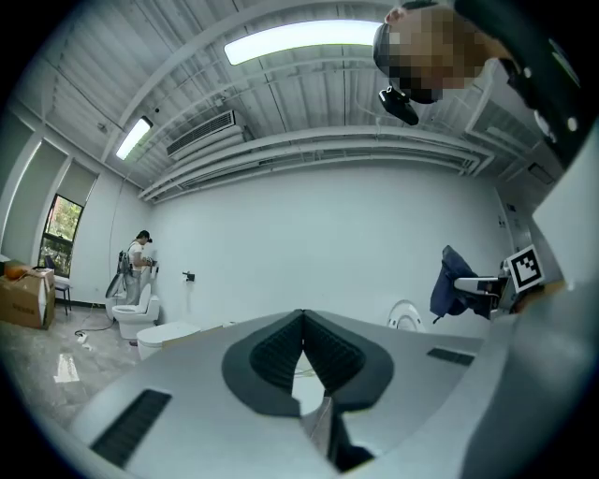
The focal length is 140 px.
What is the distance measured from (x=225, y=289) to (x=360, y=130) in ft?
7.218

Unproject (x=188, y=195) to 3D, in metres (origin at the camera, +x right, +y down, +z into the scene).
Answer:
(-2.059, -0.825, 2.149)

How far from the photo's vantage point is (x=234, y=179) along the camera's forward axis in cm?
180.6

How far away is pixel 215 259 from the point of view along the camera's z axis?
1612mm

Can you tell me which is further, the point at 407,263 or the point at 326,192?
the point at 326,192

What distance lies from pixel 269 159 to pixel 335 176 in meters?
0.930

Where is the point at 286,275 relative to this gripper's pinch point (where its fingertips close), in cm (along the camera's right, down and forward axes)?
(-14.2, 29.1, 125.6)

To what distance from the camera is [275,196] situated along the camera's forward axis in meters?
1.665

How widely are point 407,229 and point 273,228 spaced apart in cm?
140.6

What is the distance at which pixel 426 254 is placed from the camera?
1.109 meters

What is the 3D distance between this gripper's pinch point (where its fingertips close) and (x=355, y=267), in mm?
1253

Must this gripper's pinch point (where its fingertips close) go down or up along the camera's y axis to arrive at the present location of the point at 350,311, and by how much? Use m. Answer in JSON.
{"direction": "down", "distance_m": 0.575}

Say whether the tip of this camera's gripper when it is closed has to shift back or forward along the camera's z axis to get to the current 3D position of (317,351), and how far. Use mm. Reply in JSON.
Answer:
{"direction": "back", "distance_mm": 24}

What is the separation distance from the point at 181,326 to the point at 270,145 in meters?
2.399

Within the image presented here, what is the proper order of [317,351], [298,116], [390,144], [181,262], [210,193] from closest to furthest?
[317,351] < [390,144] < [298,116] < [181,262] < [210,193]

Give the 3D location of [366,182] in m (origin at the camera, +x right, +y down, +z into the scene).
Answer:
(0.747, -0.656, 1.455)

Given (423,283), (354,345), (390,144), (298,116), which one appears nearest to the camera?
(354,345)

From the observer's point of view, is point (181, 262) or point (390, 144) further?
point (181, 262)

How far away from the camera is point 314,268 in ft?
4.357

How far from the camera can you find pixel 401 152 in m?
1.273

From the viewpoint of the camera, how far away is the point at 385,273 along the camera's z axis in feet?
3.822

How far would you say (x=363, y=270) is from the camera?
3.997 ft

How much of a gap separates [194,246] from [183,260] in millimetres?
290

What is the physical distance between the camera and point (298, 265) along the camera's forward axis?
1.369m

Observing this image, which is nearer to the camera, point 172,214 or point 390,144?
point 390,144

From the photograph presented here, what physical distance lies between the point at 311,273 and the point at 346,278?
333 mm

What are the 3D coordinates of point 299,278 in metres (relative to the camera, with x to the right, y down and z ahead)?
(-0.005, 0.362, 1.328)
